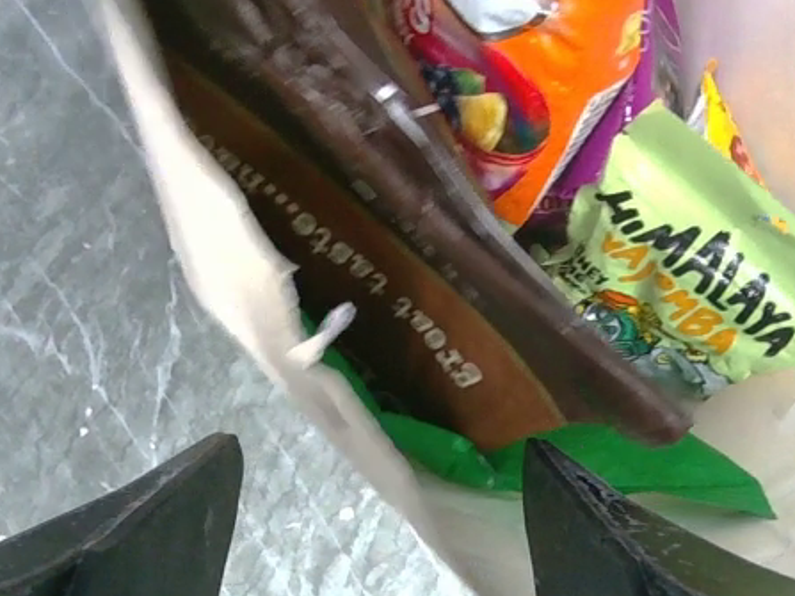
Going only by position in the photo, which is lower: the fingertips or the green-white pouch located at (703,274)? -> The fingertips
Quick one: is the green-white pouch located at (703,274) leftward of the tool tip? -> No
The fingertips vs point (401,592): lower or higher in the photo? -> Higher
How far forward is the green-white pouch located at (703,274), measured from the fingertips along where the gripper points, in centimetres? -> 6.9cm
